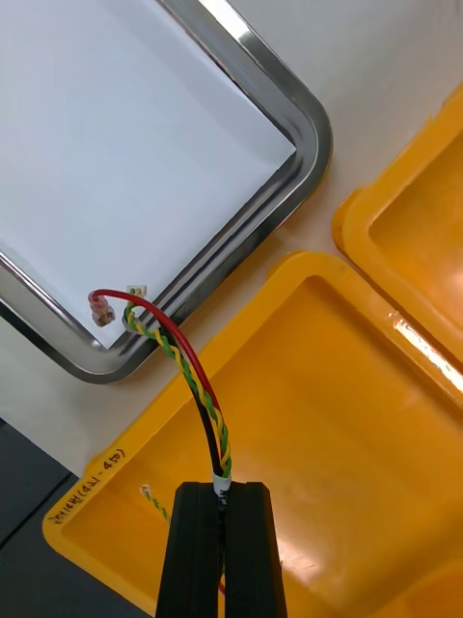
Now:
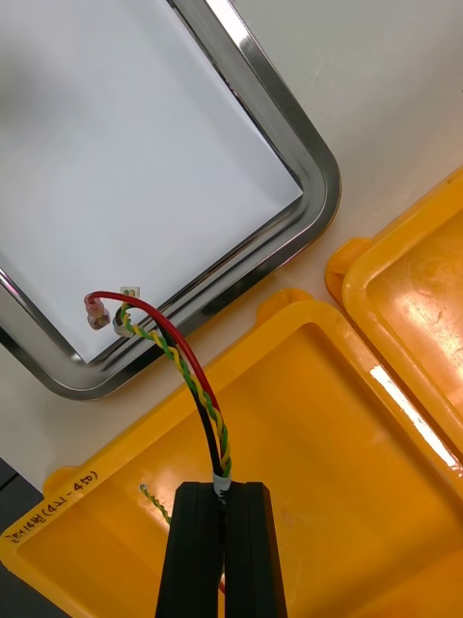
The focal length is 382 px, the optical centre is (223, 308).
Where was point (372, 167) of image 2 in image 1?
[366, 112]
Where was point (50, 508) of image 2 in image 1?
[85, 488]
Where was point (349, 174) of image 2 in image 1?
[343, 123]
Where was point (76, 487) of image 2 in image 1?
[106, 466]
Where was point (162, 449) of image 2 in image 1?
[191, 428]
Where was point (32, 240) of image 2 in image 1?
[41, 235]
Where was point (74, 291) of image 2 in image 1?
[87, 279]
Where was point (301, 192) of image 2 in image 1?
[294, 148]
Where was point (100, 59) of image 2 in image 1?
[81, 49]
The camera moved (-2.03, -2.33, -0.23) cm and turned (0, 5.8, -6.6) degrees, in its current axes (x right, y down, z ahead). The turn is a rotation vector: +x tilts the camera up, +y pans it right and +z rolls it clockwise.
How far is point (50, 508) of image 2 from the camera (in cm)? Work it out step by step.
In image 1: (85, 488)
Lens distortion: small
Corrected for the turn = (85, 488) rotated by (0, -5.8, 6.6) degrees = (18, 476)
Parallax in x = 18 - 50 = -32 px
Pixels from centre = 18 - 223 = -205 px
Depth = (focal length * move right - pixels from centre * move ahead) / parallax = (382 * (-2.03) - (-205) * (-0.23)) / (-32) = (-775.46 - 47.15) / (-32) = -822.61 / (-32) = 25.7 cm
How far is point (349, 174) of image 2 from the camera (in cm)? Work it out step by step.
In image 1: (343, 123)
Lens distortion: small
Corrected for the turn = (343, 123) rotated by (0, -5.8, 6.6) degrees = (321, 141)
Parallax in y = 141 - 174 = -33 px
Pixels from centre = 141 - 308 = -167 px
Depth = (focal length * move down - pixels from centre * move ahead) / parallax = (382 * (-2.33) - (-167) * (-0.23)) / (-33) = (-890.06 - 38.41) / (-33) = -928.47 / (-33) = 28.1 cm
